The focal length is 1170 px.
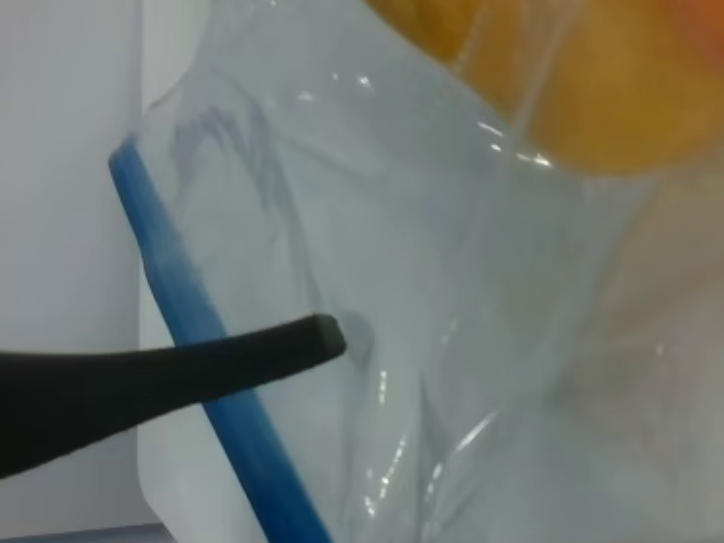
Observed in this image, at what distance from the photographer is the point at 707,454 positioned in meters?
0.264

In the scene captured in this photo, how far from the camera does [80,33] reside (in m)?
0.738

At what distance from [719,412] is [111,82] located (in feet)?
1.865

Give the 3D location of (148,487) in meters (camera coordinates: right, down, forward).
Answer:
(-0.134, 0.135, 0.726)

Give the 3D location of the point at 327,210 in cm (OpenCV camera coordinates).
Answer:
(-1.3, -2.3, 44.7)

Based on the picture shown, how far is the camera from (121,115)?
759mm

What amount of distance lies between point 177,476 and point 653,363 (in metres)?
0.446

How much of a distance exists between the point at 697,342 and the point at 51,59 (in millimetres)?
562

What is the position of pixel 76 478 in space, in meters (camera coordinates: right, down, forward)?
(-0.200, 0.145, 0.815)

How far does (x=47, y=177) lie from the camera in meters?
0.747

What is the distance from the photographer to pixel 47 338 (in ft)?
2.527

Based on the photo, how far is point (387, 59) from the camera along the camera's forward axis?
41.2 centimetres

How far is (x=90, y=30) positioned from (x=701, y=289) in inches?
22.10

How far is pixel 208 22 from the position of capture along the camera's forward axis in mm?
597

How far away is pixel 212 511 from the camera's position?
0.614 meters

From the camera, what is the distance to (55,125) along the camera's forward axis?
2.434 feet

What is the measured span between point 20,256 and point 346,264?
1.262 feet
